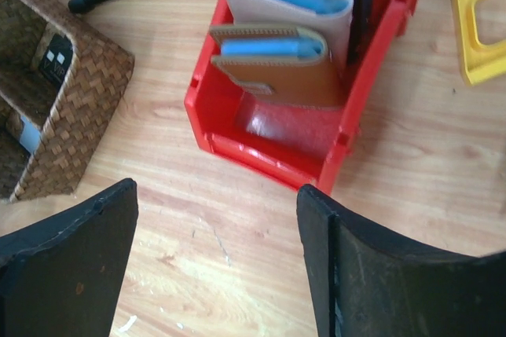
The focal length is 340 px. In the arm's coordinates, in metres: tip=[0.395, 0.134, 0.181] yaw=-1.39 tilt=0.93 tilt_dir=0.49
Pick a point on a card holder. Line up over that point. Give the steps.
Card holder: pixel (287, 79)
Spot straight below the gripper: (283, 168)
Error right in the image ≈ 0.012 m
Error up in the image ≈ 0.061 m
Image right, in the arm's axes = (cos(yaw), sin(yaw)) = (cos(-1.39), sin(-1.39)) = (0.180, -0.984)
Image up, in the arm's axes = (-sin(yaw), cos(yaw)) = (0.984, 0.180)
Move = error right * image right + error up * image up = 0.012 * (0.180, -0.984) + 0.061 * (0.984, 0.180) = (0.062, -0.001) m
Target = tip + move = (0.395, 0.134) + (0.062, -0.001) = (0.457, 0.133) m
Distance to move = sqrt(0.062^2 + (-0.001)^2) = 0.062 m
Lined up before moving (within 0.02 m)? 0.062 >= 0.02, so no
